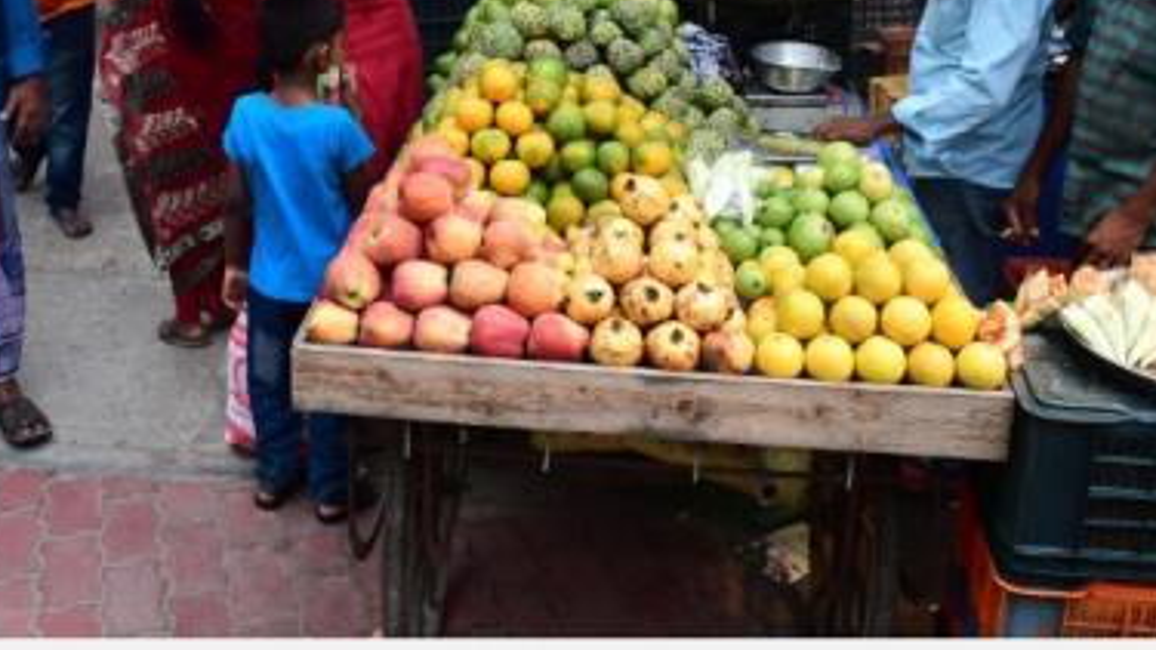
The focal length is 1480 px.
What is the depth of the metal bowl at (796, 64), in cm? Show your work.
Edges: (753, 66), (841, 66)
True span ~ 31.0 cm
Apparent span = 841 - 753 = 88 px
Distance from the camera = focal length * true span / apparent span = 1480 * 31.0 / 88 = 521.4 cm
